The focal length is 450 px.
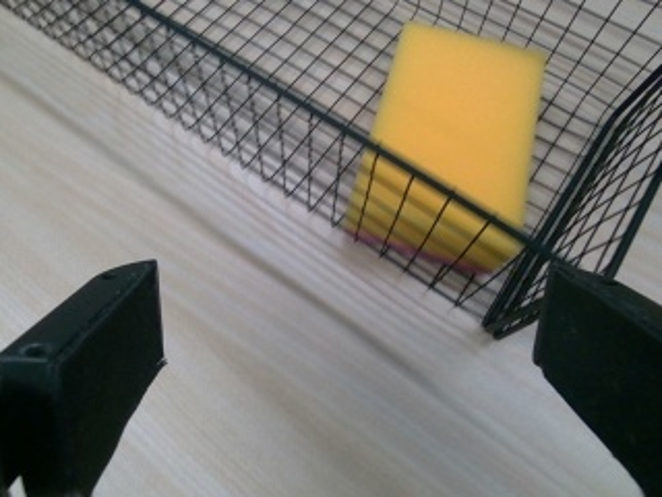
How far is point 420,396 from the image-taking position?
18.6 centimetres

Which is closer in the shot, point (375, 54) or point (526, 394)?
point (526, 394)

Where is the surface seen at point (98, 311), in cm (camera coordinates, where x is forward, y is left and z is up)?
(6.8, 3.6, -1.0)

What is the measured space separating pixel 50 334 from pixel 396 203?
0.138 meters

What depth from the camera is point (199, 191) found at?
8.49 inches

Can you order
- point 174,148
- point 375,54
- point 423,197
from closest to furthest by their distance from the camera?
point 423,197
point 174,148
point 375,54

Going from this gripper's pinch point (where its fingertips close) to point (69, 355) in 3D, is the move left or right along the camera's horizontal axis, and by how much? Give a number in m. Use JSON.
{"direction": "left", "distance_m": 0.037}

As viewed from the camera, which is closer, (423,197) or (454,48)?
(423,197)

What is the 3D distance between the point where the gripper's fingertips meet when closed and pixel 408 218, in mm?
76

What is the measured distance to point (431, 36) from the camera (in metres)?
0.211

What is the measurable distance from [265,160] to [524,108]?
0.392ft

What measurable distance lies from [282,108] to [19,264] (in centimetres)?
14.7

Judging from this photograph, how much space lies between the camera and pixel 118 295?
74 millimetres

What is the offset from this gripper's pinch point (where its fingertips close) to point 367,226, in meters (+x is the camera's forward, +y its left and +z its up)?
(0.084, -0.014, 0.016)

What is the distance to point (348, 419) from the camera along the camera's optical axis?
0.182m

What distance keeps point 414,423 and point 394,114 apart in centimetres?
12.8

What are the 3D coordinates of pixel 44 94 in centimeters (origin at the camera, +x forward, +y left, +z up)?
(23.2, 15.5, 8.3)

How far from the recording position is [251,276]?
0.661 feet

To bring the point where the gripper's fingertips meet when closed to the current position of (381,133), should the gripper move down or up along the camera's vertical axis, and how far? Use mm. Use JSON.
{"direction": "up", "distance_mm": 54}

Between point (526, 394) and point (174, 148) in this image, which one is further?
point (174, 148)

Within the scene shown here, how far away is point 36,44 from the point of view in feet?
0.803

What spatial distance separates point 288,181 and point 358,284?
62mm

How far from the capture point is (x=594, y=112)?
247 mm

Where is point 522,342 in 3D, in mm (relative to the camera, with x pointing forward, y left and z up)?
(197, -82, -40)

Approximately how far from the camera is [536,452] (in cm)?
18.1

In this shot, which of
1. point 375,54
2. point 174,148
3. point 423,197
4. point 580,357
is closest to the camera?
point 580,357
